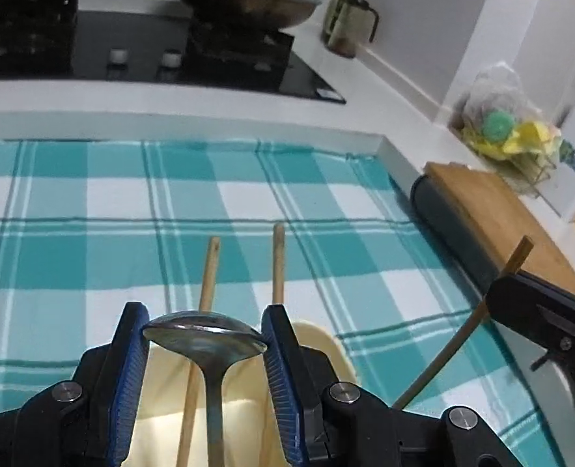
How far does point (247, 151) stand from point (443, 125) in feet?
1.710

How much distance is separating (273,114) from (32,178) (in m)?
0.367

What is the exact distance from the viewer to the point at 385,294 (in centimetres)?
47.9

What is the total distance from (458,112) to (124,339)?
0.928 m

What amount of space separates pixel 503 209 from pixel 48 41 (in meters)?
0.832

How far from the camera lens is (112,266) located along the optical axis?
0.371m

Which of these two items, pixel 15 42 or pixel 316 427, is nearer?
pixel 316 427

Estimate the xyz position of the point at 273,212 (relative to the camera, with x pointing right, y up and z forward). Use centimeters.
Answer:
(-1.8, 2.8, 52.1)

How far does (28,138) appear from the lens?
1.474ft

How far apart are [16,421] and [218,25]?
0.793m

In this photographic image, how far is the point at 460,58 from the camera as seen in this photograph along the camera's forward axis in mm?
764

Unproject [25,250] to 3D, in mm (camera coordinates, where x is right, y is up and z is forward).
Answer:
(-260, -20, 342)

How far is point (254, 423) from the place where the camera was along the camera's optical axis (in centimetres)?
31.0

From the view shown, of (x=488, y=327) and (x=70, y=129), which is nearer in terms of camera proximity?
(x=70, y=129)

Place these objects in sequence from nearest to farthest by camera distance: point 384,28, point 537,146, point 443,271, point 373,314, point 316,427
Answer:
point 316,427 → point 373,314 → point 443,271 → point 537,146 → point 384,28

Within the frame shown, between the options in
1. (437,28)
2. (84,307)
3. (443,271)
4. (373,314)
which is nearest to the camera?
(84,307)

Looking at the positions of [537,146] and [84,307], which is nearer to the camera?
[84,307]

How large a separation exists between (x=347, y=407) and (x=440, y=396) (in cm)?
38.8

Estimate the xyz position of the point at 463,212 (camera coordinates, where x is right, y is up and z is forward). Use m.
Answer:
(0.262, 0.027, 0.552)

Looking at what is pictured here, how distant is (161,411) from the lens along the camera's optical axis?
27.4 centimetres

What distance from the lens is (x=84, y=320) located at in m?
0.319

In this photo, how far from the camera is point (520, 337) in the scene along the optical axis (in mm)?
447

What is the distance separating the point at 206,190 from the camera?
505 mm
